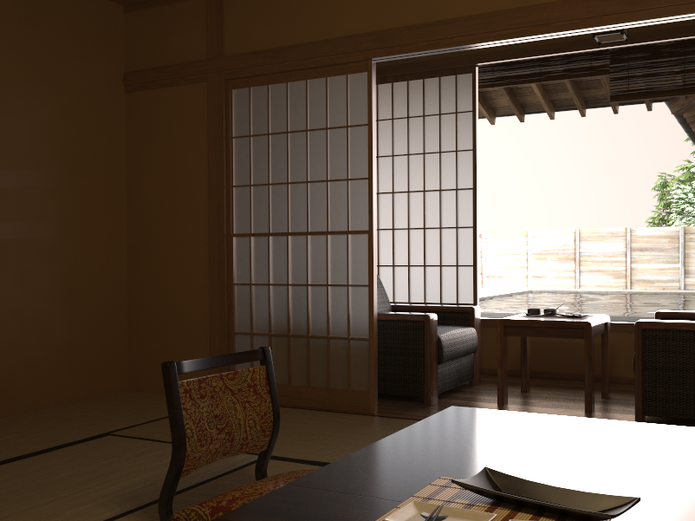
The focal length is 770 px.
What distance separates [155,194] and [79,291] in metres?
0.76

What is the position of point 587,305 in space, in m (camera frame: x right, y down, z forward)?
(2.51, 0.47, 7.90)

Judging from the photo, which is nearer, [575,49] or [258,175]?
[575,49]

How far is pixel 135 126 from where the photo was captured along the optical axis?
502 centimetres

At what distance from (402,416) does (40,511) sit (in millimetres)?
1988

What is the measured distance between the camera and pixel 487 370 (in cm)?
561

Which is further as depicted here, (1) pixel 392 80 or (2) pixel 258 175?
(2) pixel 258 175

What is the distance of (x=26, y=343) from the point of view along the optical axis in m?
4.41

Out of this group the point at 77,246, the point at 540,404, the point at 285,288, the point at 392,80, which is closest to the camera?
the point at 540,404

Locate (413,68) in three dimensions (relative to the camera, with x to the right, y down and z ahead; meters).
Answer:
(0.51, -1.47, 5.88)

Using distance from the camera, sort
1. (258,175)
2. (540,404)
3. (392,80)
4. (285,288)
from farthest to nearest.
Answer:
1. (258,175)
2. (285,288)
3. (392,80)
4. (540,404)

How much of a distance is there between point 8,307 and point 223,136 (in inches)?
60.8

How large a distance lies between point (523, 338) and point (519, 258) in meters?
7.07

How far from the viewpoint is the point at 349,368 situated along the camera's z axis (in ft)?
14.1

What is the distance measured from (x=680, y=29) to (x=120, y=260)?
3.93 metres

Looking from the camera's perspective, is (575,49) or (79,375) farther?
(575,49)

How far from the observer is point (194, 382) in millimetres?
2452

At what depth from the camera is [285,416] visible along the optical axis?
4179mm

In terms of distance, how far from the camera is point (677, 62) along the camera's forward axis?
5.02 m

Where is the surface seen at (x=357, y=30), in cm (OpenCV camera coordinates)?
(6, -126, 422)

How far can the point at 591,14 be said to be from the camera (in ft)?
11.8

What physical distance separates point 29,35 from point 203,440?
303cm

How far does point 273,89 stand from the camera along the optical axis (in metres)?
8.34
